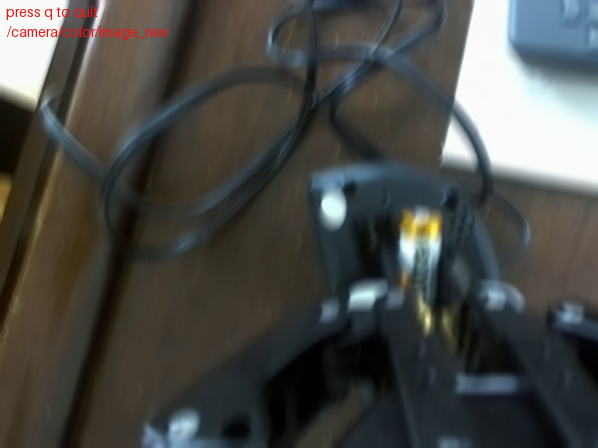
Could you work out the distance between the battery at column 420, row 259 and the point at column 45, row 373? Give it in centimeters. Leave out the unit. 18.1
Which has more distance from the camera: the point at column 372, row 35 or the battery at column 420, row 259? point at column 372, row 35
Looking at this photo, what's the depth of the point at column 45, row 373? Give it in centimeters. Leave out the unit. 22.0
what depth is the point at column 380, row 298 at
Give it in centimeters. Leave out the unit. 12.7
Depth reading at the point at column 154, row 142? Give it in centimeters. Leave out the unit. 23.8
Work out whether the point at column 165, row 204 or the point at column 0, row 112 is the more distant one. point at column 0, row 112
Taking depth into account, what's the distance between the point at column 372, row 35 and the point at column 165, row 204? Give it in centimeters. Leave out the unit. 13.4
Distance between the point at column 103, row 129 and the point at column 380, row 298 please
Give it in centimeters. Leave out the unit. 16.2
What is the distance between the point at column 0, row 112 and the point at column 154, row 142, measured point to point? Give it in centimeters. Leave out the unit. 40.2
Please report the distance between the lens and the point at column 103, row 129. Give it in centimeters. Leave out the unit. 22.1
